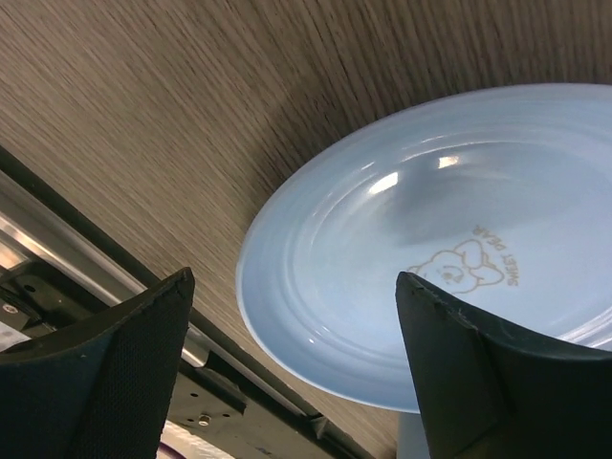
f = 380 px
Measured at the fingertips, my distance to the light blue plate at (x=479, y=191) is 8 centimeters.
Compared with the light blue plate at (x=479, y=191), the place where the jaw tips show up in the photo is lower.
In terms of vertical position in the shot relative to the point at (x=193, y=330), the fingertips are further up.
